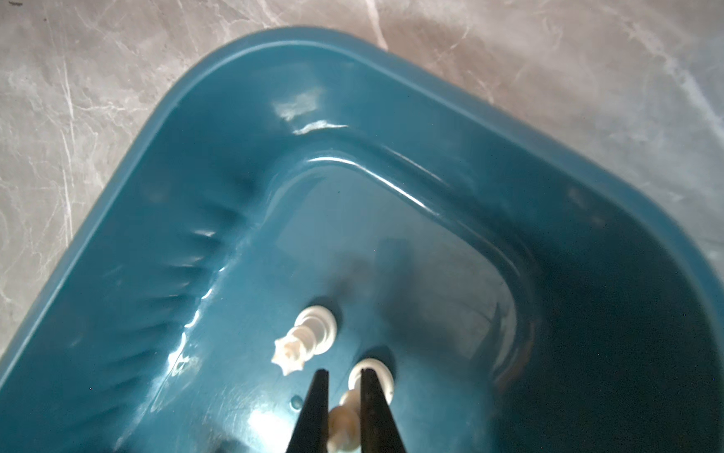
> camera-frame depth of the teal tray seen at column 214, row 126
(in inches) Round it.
The camera is 4 inches from the teal tray seen at column 214, row 126.
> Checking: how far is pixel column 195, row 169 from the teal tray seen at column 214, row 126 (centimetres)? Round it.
Approximately 2 centimetres.
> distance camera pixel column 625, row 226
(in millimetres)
Its depth is about 68 millimetres.
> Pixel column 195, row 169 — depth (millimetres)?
Looks like 101 millimetres.
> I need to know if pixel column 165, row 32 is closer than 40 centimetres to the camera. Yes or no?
Yes
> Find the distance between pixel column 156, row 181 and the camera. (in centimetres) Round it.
9 centimetres from the camera.
